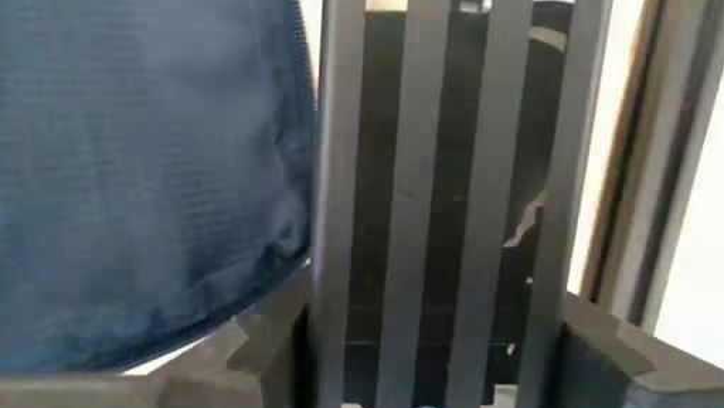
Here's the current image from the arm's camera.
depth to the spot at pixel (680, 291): 188 millimeters
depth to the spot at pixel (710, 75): 168 millimeters
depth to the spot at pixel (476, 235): 67 millimeters
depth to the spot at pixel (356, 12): 63 millimeters
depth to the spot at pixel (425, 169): 66 millimeters
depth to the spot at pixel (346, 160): 66 millimeters
